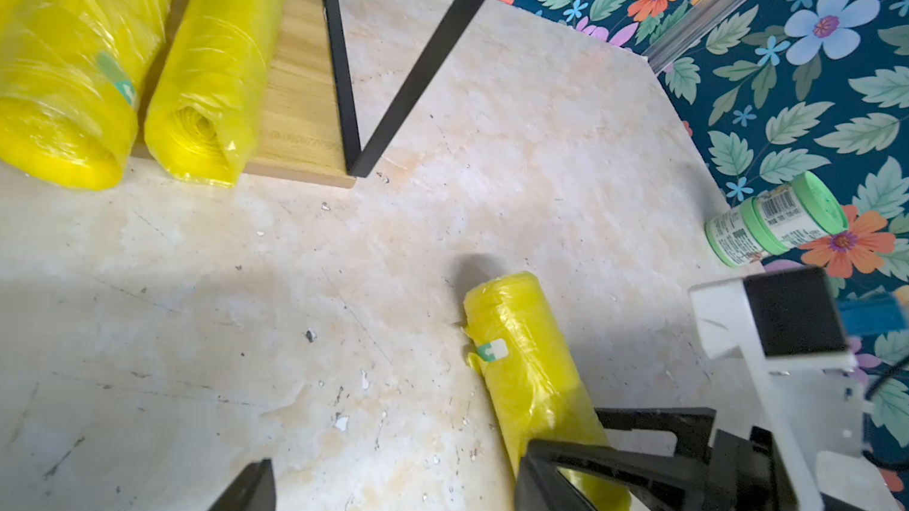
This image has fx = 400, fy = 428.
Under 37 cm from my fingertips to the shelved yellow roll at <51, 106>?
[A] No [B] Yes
[B]
